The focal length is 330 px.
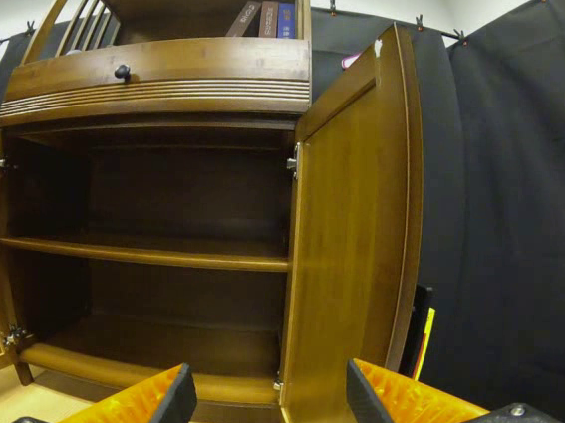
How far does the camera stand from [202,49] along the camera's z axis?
45.2cm

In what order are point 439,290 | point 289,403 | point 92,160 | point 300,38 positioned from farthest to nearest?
1. point 439,290
2. point 92,160
3. point 300,38
4. point 289,403

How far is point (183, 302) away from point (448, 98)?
1.24m

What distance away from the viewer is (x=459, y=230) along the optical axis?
3.397ft

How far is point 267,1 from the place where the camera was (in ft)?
2.26

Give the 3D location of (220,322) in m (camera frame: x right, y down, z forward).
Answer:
(-0.167, 0.347, 0.813)

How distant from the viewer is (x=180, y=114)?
45.4 cm

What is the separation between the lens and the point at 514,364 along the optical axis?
2.380ft

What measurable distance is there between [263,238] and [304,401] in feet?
1.71

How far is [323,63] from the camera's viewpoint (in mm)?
1034

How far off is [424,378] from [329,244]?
44.60 inches

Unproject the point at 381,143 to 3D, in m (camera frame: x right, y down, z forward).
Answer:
(0.066, -0.051, 0.200)

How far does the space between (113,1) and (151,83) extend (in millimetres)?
671

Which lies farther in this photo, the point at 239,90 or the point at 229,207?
the point at 229,207

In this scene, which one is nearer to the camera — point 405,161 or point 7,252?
point 405,161

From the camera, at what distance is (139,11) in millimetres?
783

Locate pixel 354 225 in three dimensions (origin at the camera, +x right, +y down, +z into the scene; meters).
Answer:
(0.056, 0.012, 0.245)

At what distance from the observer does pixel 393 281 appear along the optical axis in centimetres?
17.5

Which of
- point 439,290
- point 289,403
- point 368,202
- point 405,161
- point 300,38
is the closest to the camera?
point 405,161

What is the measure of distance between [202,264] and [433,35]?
1.39 m

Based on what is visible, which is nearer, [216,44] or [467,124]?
[216,44]

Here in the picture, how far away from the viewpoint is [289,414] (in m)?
0.40

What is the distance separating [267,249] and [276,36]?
1.920 ft
